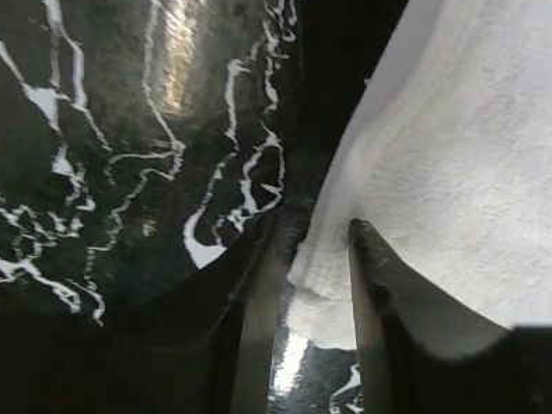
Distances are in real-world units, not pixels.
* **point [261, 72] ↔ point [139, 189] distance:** 2.0 inches.
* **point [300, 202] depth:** 6.1 inches.
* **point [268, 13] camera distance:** 4.9 inches.
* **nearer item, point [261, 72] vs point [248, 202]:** Point [261, 72].
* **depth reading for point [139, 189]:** 6.3 inches.
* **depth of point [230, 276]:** 4.0 inches.
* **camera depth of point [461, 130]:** 5.3 inches.
